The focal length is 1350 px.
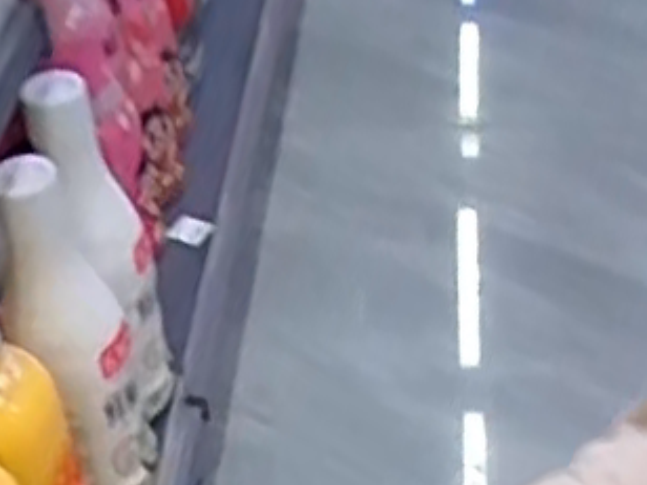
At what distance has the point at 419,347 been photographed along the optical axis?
4.261 ft

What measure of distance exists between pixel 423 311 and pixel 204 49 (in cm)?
40.6

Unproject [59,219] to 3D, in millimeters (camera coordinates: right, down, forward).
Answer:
(-173, -15, 896)

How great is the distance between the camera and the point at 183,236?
1.265 metres

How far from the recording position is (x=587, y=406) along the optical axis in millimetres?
1257

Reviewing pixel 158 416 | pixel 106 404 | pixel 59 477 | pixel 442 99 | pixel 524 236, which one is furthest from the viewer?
pixel 442 99

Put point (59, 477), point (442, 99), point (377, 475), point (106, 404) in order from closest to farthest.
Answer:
point (59, 477), point (106, 404), point (377, 475), point (442, 99)

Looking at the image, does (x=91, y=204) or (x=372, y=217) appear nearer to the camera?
(x=91, y=204)

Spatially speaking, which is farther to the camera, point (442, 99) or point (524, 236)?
point (442, 99)

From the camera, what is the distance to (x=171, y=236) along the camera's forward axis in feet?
4.173

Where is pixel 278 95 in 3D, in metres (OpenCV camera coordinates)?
(-0.053, -0.175, 1.621)

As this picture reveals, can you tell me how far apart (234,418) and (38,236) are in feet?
1.584

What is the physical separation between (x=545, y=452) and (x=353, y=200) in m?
0.390

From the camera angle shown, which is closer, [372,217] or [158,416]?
[158,416]

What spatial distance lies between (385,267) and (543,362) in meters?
0.226

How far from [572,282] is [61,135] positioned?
2.255 ft

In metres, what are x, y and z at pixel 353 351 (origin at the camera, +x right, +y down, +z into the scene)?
(0.030, 0.109, 1.337)

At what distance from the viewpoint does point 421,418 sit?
1.231 metres

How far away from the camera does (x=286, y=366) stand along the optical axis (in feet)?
4.403

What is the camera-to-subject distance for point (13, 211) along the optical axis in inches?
33.75

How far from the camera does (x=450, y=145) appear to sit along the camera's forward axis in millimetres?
1642

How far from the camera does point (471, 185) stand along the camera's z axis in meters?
1.566

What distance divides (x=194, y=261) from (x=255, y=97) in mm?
352
